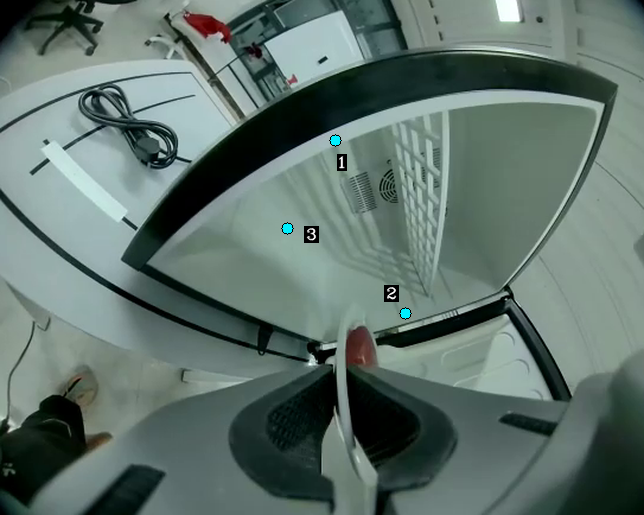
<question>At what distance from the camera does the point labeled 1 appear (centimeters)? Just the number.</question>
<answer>7.0</answer>
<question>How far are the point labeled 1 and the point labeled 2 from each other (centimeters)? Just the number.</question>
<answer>35.8</answer>
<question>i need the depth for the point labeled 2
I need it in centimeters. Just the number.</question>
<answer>33.9</answer>
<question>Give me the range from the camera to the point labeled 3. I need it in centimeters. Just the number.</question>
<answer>36.9</answer>
